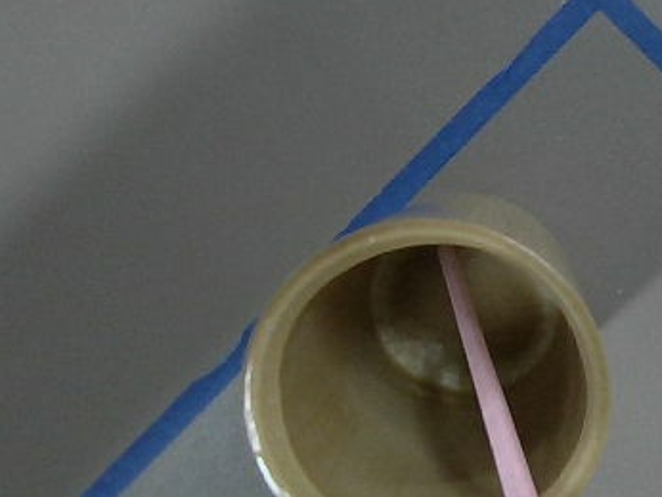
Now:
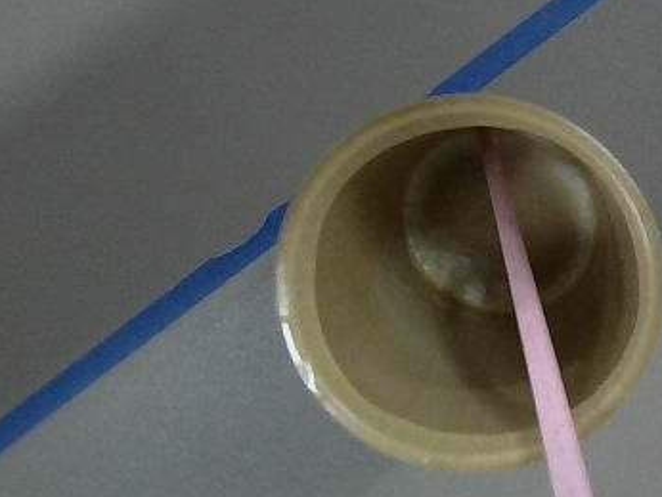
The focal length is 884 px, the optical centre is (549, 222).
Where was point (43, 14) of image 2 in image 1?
[3, 173]
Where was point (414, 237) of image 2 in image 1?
[385, 333]
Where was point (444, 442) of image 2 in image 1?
out of view
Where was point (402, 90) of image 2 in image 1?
[354, 193]
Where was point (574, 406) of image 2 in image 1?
[543, 492]
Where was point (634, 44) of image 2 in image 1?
[566, 117]
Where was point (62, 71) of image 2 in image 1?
[28, 224]
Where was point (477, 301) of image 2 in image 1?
[454, 384]
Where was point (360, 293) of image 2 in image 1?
[334, 405]
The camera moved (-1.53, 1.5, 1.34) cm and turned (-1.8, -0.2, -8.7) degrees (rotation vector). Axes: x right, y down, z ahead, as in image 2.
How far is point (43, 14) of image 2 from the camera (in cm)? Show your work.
Same point in image 1: (3, 173)
Lens distortion: small
Without the rotation = (3, 173) rotated by (1.8, 0.2, 8.7) degrees = (21, 63)
Parallax in y = 63 - 14 = 49 px
Pixels from centre = 63 - 222 = -159 px
Depth = (focal length * move down - pixels from centre * move ahead) / parallax = (884 * 1.5 - (-159) * 1.34) / 49 = (1326 - (-213.06)) / 49 = 1539.06 / 49 = 31.4 cm
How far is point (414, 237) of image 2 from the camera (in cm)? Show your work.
Same point in image 1: (385, 333)
Lens distortion: small
Without the rotation = (385, 333) rotated by (1.8, 0.2, 8.7) degrees = (376, 279)
Parallax in y = 279 - 237 = 42 px
Pixels from centre = 279 - 222 = 57 px
Depth = (focal length * move down - pixels from centre * move ahead) / parallax = (884 * 1.5 - 57 * 1.34) / 42 = (1326 - 76.38) / 42 = 1249.62 / 42 = 29.8 cm
